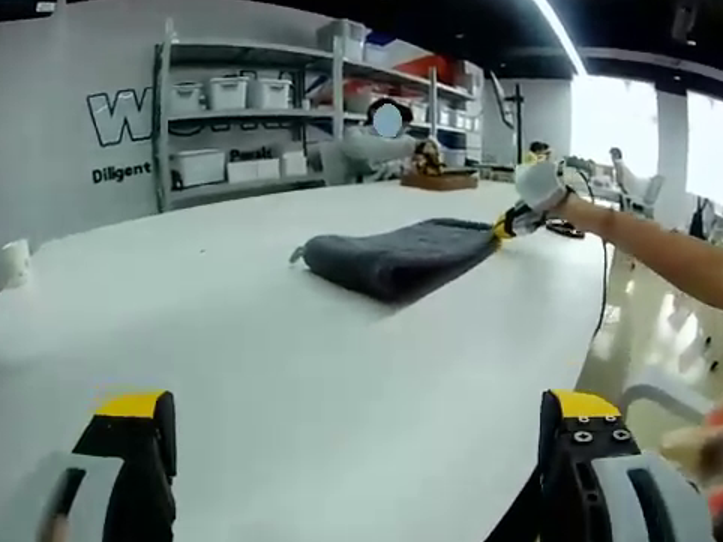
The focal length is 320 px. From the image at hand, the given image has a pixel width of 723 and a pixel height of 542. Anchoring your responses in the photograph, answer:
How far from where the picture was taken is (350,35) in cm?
244.4

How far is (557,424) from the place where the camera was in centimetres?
8.0

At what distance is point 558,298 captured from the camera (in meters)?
0.368

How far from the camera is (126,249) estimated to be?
563mm

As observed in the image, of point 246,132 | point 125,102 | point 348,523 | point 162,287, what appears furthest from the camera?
point 246,132

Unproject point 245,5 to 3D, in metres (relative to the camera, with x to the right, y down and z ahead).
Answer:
(-1.098, -2.513, 2.084)

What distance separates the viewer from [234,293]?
38.7cm

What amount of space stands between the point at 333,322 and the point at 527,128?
20.706ft

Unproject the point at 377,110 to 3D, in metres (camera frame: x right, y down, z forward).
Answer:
(0.100, -0.969, 1.754)

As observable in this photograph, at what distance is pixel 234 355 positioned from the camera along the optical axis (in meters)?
0.270

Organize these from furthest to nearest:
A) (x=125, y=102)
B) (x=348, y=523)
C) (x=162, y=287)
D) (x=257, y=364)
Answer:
(x=125, y=102) → (x=162, y=287) → (x=257, y=364) → (x=348, y=523)

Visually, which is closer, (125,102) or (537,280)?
(537,280)

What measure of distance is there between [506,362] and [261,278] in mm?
329

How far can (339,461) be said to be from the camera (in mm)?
171

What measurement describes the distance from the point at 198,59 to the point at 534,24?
4.100 m

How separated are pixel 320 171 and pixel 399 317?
2642 millimetres

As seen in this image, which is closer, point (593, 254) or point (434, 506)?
point (434, 506)

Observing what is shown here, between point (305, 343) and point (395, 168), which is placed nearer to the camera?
point (305, 343)

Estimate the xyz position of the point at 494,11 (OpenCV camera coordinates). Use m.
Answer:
(1.665, -3.146, 2.669)

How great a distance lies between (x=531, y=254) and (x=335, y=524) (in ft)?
1.774

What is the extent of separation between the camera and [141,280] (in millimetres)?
415

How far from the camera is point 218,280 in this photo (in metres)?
0.423

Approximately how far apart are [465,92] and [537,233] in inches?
170.72
